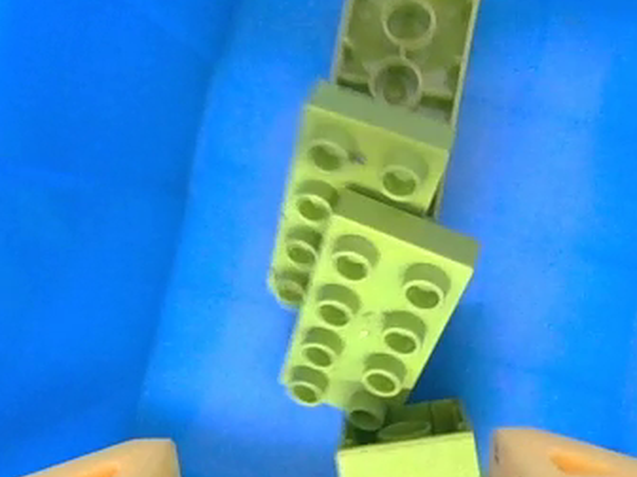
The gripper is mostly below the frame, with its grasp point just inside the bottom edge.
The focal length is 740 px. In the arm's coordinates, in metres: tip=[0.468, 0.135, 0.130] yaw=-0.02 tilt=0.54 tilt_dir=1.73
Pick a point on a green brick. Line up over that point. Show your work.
Green brick: at (391, 277)
Spot straight below the gripper: (365, 376)
Gap right in the image ≈ 0.007 m
Gap up in the image ≈ 0.022 m
Image right, in the arm's axes = (cos(yaw), sin(yaw)) = (cos(-0.02), sin(-0.02)) = (1.000, -0.020)
Image up, in the arm's axes = (-sin(yaw), cos(yaw)) = (0.020, 1.000)
Move = gap right · image right + gap up · image up = 0.007 · (1.000, -0.020) + 0.022 · (0.020, 1.000) = (0.007, 0.022) m
Target = tip + move = (0.468, 0.135) + (0.007, 0.022) = (0.475, 0.157) m
Length of the move = √(0.007² + 0.022²) = 0.023 m
Lined up already (within 0.02 m)? 0.023 ≥ 0.02, so no
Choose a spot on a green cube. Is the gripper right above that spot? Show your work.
Green cube: at (357, 141)
Spot straight below the gripper: (365, 376)
Gap right in the image ≈ 0.000 m
Gap up in the image ≈ 0.050 m
Image right, in the arm's axes = (cos(yaw), sin(yaw)) = (cos(-0.02), sin(-0.02)) = (1.000, -0.020)
Image up, in the arm's axes = (-sin(yaw), cos(yaw)) = (0.020, 1.000)
Move = gap right · image right + gap up · image up = 0.000 · (1.000, -0.020) + 0.050 · (0.020, 1.000) = (0.001, 0.050) m
Target = tip + move = (0.468, 0.135) + (0.001, 0.050) = (0.469, 0.185) m
Length of the move = √(0.001² + 0.050²) = 0.050 m
Lined up (within 0.02 m)? 0.050 ≥ 0.02, so no
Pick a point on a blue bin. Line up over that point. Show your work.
Blue bin: at (16, 282)
Spot straight below the gripper: (365, 376)
Gap right in the image ≈ -0.054 m
Gap up in the image ≈ 0.023 m
Image right, in the arm's axes = (cos(yaw), sin(yaw)) = (cos(-0.02), sin(-0.02)) = (1.000, -0.020)
Image up, in the arm's axes = (-sin(yaw), cos(yaw)) = (0.020, 1.000)
Move = gap right · image right + gap up · image up = -0.054 · (1.000, -0.020) + 0.023 · (0.020, 1.000) = (-0.054, 0.024) m
Target = tip + move = (0.468, 0.135) + (-0.054, 0.024) = (0.414, 0.159) m
Length of the move = √((-0.054)² + 0.024²) = 0.059 m
Lined up already (within 0.02 m)? 0.059 ≥ 0.02, so no
